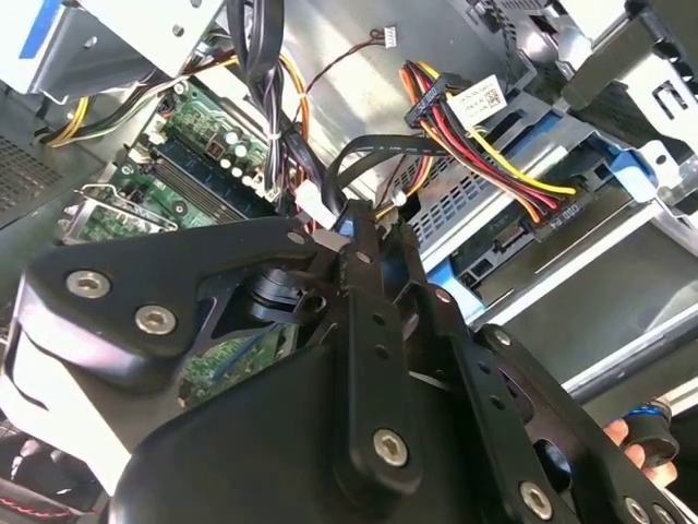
The spot at (372, 430) has a depth from the camera of 0.063 m.
The spot at (353, 347) has a depth from the camera of 0.078 m.
The spot at (589, 242) has a depth from the camera of 0.165 m.
The spot at (634, 78) has a depth from the camera of 0.122 m.
The spot at (353, 298) has a depth from the camera of 0.093 m.
The spot at (341, 409) has a depth from the camera of 0.067 m.
The spot at (218, 194) lies at roughly 0.279 m from the camera.
